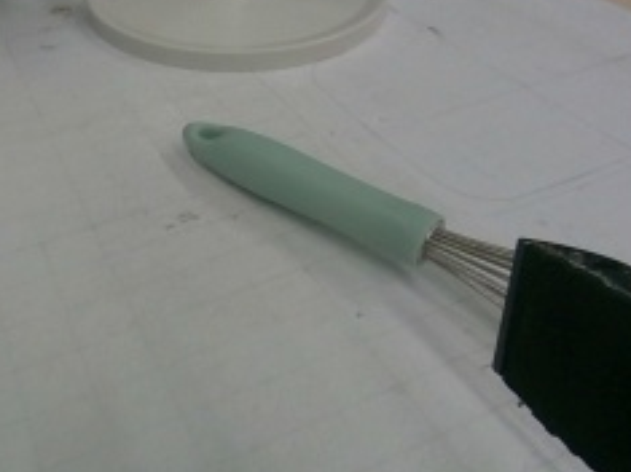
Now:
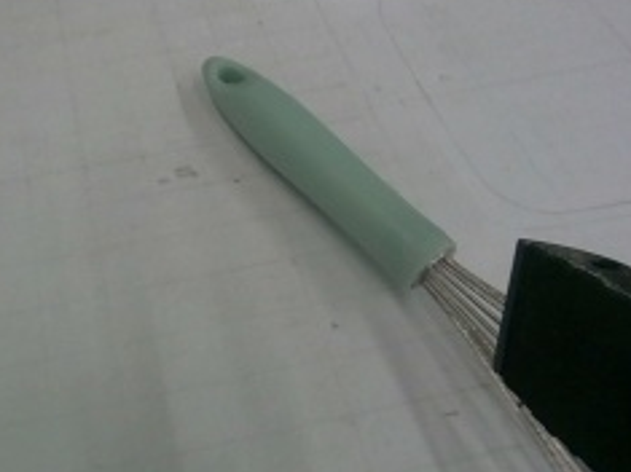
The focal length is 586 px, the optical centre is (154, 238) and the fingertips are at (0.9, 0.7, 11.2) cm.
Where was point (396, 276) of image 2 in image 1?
[401, 262]
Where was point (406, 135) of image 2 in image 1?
[368, 161]
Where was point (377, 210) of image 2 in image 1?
[369, 206]
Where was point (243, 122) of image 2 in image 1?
[230, 167]
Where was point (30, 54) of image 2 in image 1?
[21, 149]
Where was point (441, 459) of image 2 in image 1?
[494, 405]
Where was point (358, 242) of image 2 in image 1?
[358, 240]
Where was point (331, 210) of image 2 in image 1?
[328, 218]
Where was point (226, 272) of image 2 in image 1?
[248, 288]
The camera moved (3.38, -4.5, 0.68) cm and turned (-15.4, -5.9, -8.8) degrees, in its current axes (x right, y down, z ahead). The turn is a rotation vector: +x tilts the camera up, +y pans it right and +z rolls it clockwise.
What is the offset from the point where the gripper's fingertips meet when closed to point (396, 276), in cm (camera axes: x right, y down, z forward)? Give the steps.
In image 1: (401, 262)
Lens distortion: small
Without the rotation = (401, 262) rotated by (15.4, 5.9, 8.8) degrees = (486, 145)
Parallax in y = 145 − 276 = -131 px
Pixels from centre = 145 − 238 = -93 px
Depth = (focal length × move down − pixels from centre × move ahead) ÷ parallax = (586 × (-4.5) − (-93) × 0.68) ÷ (-131) = (-2637 − (-63.24)) ÷ (-131) = -2573.76 ÷ (-131) = 19.6 cm
Right of the camera = (x − centre x) × depth ÷ focal length = (396 − 154) × 19.6 ÷ 586 = 8.1 cm
Down from the camera = (y − centre y) × depth ÷ focal length = (276 − 238) × 19.6 ÷ 586 = 1.3 cm
From the fingertips = (right, down, depth) − fingertips = (8.1, 1.3, 19.6) − (0.9, 0.7, 11.2) = (7.2, 0.6, 8.4) cm
Between the fingers? no
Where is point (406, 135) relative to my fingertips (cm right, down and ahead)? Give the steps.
In image 1: (368, 161)
Lens distortion: small
Without the rotation = (368, 161) rotated by (15.4, 5.9, 8.8) degrees = (481, 27)
Parallax in y = 27 − 135 = -108 px
Pixels from centre = 27 − 238 = -211 px
Depth = (focal length × move down − pixels from centre × move ahead) ÷ parallax = (586 × (-4.5) − (-211) × 0.68) ÷ (-108) = (-2637 − (-143.48)) ÷ (-108) = -2493.52 ÷ (-108) = 23.1 cm
Right of the camera = (x − centre x) × depth ÷ focal length = (406 − 154) × 23.1 ÷ 586 = 9.9 cm
Down from the camera = (y − centre y) × depth ÷ focal length = (135 − 238) × 23.1 ÷ 586 = -4.1 cm
From the fingertips = (right, down, depth) − fingertips = (9.9, -4.1, 23.1) − (0.9, 0.7, 11.2) = (9.0, -4.8, 11.9) cm
Between the fingers? no
